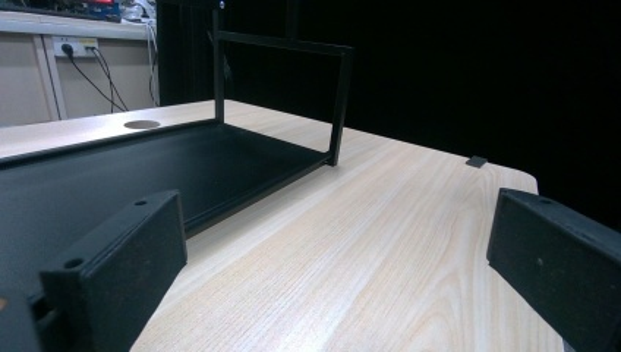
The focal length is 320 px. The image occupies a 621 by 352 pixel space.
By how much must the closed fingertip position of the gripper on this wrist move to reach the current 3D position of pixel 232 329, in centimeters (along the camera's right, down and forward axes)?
(-4.9, 6.9, 4.6)

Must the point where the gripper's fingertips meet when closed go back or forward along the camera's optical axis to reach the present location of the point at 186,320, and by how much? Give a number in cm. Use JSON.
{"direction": "forward", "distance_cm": 4.8}

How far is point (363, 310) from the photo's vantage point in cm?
17.8

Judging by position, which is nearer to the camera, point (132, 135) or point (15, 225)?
point (15, 225)

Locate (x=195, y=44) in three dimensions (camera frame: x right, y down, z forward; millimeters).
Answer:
(-451, -516, 1241)

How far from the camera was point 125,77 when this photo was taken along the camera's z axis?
1.527 meters

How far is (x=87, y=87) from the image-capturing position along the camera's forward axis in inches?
55.37

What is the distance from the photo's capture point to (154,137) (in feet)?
1.260

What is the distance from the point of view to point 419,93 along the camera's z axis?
1050 mm

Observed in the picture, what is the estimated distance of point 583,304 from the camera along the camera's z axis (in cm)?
6.8

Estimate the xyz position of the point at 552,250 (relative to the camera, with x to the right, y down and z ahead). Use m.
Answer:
(0.058, 0.018, 0.075)

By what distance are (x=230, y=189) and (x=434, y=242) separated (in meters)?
0.176

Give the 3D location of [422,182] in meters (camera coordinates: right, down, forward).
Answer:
(0.126, 0.007, 0.358)

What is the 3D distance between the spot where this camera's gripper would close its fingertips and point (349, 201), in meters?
0.187

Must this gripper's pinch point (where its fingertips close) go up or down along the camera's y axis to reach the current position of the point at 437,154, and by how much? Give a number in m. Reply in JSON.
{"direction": "up", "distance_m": 0.039}

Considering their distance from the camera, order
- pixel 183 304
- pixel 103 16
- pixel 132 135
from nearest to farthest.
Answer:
pixel 183 304 < pixel 132 135 < pixel 103 16

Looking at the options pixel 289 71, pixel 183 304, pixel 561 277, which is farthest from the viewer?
pixel 289 71

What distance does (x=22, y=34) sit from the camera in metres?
1.185

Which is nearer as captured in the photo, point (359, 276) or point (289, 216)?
point (359, 276)

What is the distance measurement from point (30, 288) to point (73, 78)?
5.086 feet

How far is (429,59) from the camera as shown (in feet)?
3.321

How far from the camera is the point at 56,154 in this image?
1.014 ft

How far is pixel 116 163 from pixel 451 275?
0.310 metres

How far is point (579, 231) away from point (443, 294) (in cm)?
14.0

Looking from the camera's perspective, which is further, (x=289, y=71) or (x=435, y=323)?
(x=289, y=71)

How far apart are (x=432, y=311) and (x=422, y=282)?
0.080 ft

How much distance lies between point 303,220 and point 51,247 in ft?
0.548
